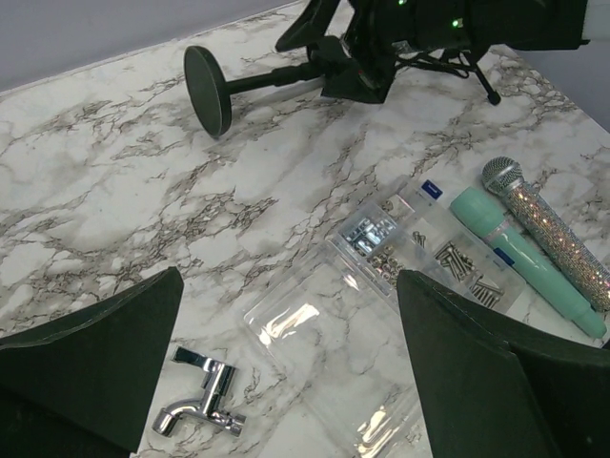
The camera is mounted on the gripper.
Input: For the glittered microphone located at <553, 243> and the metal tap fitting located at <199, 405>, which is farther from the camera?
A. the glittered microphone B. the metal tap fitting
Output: A
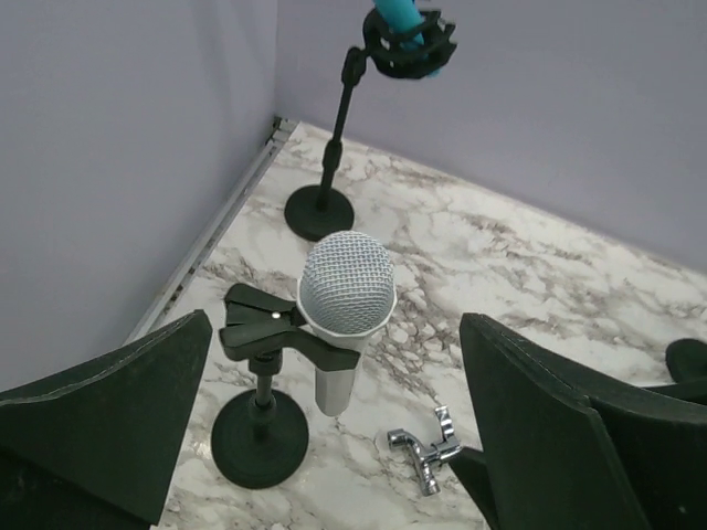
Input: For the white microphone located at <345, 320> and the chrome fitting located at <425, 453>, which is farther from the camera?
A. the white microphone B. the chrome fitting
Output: B
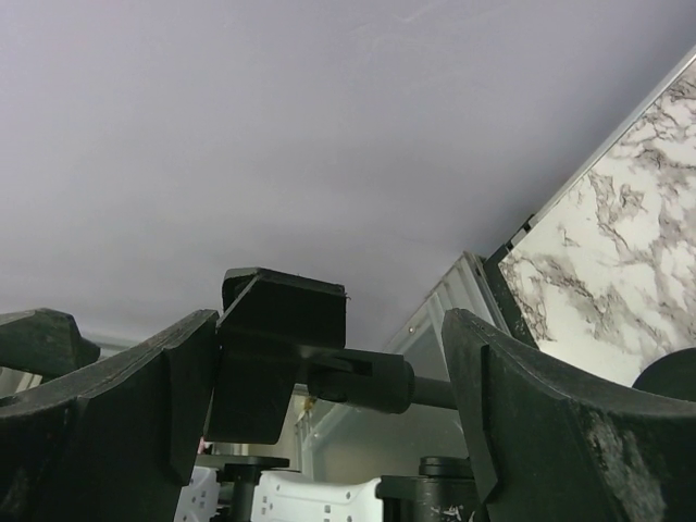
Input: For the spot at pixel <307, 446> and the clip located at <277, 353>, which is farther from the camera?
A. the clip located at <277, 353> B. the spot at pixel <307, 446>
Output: B
